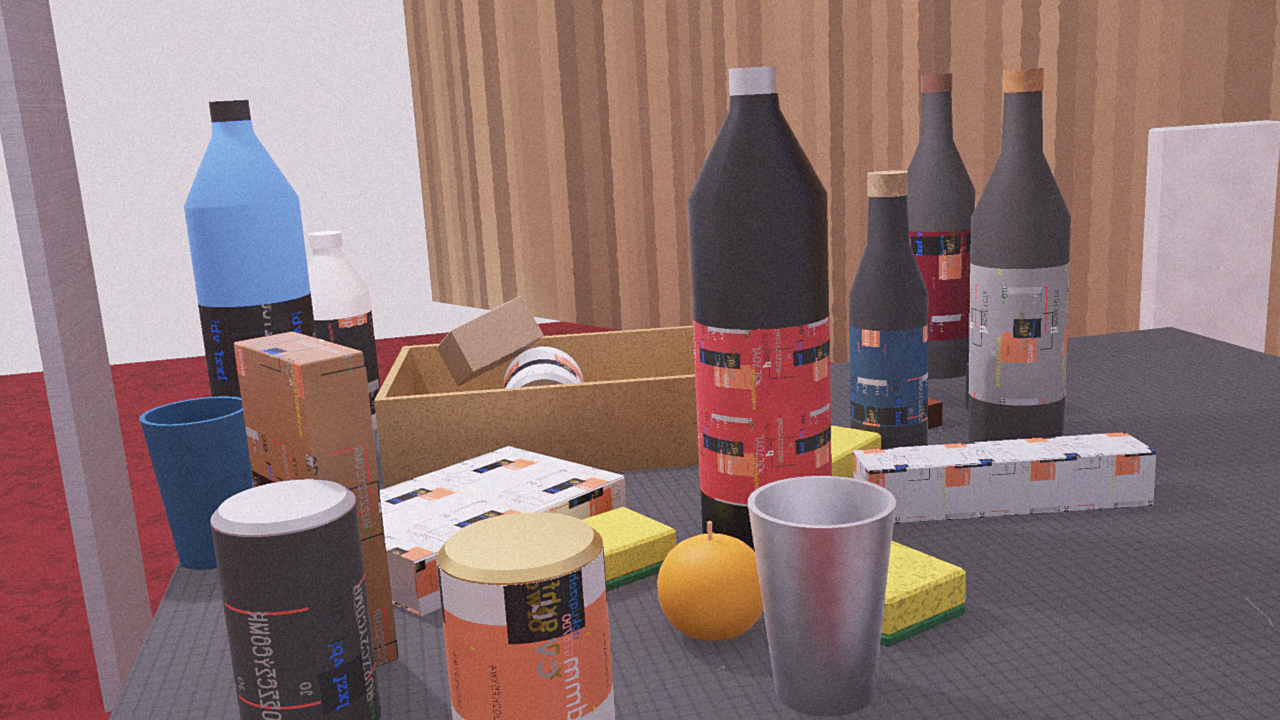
less depth (pixel column 1279, row 265 vs the cup at column 197, row 468)	the cup at column 197, row 468
the bottle at column 1019, row 281 camera distance	0.884 m
the can at column 296, row 603 observed depth	0.515 m
range to pixel column 269, row 716	0.527 m
camera-to-pixel column 198, row 257 distance	0.883 m
nearest pick (pixel column 938, row 435, pixel column 771, row 358)	pixel column 771, row 358
nearest pick (pixel column 368, row 371, pixel column 415, row 693)	pixel column 415, row 693
